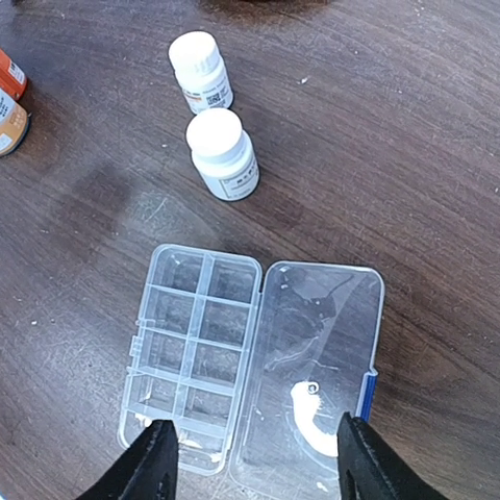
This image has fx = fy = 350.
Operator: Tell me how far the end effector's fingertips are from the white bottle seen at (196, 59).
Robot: 7.7 inches.
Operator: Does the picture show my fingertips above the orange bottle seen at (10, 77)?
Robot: No.
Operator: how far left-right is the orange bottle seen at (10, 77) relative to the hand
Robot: 9.3 inches left.
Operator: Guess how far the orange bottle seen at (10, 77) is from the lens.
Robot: 10.3 inches.
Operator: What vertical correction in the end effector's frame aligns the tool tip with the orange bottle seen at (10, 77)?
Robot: 5.3 inches up.
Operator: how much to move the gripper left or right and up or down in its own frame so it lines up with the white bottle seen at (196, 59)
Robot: 1.4 inches left; 4.5 inches up.
